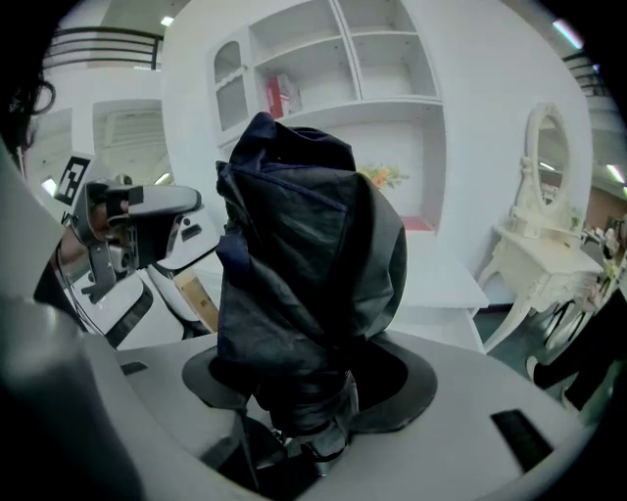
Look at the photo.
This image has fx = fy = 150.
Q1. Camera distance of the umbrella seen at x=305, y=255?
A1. 7.0 centimeters

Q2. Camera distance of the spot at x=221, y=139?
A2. 56.3 centimeters

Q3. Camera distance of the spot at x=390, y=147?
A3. 58.8 centimeters

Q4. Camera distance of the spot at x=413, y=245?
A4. 49.7 centimeters

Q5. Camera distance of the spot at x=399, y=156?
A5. 59.5 centimeters

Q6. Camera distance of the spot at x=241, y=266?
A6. 6.6 centimeters

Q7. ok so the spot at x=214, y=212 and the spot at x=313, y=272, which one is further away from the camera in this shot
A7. The spot at x=214, y=212

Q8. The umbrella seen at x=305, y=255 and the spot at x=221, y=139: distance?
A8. 86.8 centimeters

